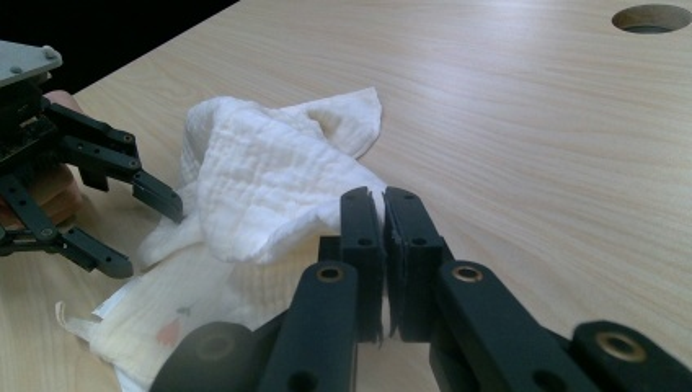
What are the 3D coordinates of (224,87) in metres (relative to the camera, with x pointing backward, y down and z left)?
(-0.386, -0.118, 0.132)

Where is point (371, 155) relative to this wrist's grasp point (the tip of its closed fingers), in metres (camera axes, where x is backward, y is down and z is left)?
(-0.140, -0.035, -0.010)

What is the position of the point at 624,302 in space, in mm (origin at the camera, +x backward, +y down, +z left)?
(-150, 46, -119)

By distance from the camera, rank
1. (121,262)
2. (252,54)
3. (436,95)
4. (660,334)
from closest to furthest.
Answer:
(660,334), (121,262), (436,95), (252,54)

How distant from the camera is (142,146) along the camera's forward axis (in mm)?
344

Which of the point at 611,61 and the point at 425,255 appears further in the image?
the point at 611,61

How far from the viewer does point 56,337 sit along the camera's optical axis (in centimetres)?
21.2

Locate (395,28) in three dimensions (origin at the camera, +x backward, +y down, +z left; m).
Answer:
(-0.379, -0.179, -0.054)

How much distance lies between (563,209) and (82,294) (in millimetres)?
297

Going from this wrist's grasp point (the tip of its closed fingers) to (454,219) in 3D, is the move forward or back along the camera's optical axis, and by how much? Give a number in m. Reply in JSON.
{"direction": "forward", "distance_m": 0.087}

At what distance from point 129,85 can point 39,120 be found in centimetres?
27.7

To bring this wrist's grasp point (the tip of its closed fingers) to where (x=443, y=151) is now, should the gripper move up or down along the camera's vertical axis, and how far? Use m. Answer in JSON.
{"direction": "up", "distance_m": 0.036}

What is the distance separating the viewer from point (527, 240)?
180mm

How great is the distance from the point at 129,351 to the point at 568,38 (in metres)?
0.38

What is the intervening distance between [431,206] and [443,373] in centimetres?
14.7

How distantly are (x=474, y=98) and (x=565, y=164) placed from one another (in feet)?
0.29

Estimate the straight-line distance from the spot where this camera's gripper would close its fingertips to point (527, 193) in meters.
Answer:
0.13

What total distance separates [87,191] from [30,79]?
0.464 ft

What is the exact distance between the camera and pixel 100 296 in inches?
8.89

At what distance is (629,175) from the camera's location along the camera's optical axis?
0.626 feet

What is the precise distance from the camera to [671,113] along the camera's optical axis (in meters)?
0.21

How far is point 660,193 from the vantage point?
179 millimetres

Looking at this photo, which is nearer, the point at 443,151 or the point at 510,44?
the point at 443,151

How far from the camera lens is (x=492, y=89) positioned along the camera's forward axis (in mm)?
270

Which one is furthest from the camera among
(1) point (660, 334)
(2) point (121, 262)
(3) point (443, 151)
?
(3) point (443, 151)

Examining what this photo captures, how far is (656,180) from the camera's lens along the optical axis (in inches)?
7.27

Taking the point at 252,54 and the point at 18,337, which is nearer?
the point at 18,337
